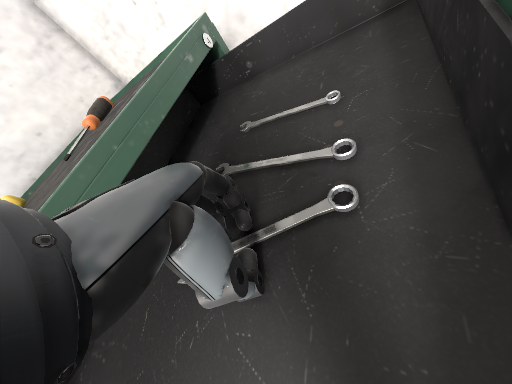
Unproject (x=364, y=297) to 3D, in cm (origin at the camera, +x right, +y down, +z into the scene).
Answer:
(6.4, 6.2, 10.7)

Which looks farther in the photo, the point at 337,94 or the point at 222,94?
the point at 222,94

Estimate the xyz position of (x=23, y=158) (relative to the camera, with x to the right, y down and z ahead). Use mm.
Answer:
(-555, -80, 438)

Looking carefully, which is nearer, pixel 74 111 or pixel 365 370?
pixel 365 370

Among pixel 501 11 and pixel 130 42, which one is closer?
pixel 501 11

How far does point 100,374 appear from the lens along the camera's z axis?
184mm

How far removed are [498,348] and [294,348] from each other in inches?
3.58

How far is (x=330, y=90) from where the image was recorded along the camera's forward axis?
21.9 cm

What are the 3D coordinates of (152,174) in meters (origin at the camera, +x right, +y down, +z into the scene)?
(-0.052, -0.009, 0.093)

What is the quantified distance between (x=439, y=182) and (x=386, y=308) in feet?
0.278

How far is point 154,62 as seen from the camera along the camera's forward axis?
41.6 cm

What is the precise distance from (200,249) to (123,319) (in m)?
0.211

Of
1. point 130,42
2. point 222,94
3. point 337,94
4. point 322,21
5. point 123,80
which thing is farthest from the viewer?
point 123,80

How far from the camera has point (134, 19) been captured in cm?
44.7

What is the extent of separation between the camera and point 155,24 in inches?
17.55

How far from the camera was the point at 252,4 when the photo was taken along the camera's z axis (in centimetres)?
37.2

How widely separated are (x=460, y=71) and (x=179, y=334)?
29.7cm

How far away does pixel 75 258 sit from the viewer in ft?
0.155

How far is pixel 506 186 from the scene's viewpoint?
9.0 cm

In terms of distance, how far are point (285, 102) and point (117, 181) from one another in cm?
22.9

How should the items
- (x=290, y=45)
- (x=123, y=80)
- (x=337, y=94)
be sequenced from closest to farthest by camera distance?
1. (x=337, y=94)
2. (x=290, y=45)
3. (x=123, y=80)

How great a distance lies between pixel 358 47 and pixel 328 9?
77 mm

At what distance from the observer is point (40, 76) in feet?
1.539
